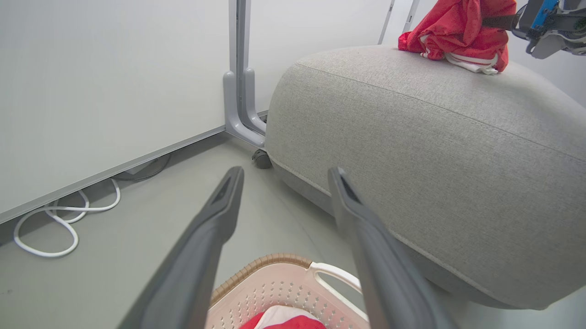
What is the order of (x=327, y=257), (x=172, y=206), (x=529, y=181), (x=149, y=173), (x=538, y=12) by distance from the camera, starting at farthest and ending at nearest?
1. (x=149, y=173)
2. (x=172, y=206)
3. (x=327, y=257)
4. (x=538, y=12)
5. (x=529, y=181)

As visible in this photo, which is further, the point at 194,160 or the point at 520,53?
the point at 520,53

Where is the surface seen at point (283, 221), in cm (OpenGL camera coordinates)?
(-2.4, -15.4, -53.0)

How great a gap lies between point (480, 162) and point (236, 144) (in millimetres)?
655

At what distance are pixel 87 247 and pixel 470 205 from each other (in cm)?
65.5

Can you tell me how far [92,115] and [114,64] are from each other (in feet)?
0.348

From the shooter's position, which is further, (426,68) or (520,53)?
(520,53)

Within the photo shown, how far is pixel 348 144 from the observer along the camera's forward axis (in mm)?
375

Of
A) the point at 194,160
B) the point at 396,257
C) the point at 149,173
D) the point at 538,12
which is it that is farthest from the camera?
the point at 194,160

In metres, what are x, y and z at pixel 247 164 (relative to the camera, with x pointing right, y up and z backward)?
(-0.142, -0.022, -0.687)

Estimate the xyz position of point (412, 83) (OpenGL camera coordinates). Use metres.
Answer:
(0.176, 0.110, -0.331)

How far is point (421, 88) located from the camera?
0.321m

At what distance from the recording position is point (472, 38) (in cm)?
34.0

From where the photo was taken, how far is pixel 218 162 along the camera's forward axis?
0.677 metres

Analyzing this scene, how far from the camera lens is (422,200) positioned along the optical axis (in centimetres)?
32.6

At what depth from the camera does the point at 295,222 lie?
1.746 ft

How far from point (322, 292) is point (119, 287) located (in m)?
0.352

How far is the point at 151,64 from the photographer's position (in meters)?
0.461

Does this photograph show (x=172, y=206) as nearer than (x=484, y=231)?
No

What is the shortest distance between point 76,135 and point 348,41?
108.6 centimetres

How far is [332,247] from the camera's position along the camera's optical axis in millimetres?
490

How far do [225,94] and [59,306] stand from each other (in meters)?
0.567

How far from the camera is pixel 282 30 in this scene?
28.43 inches
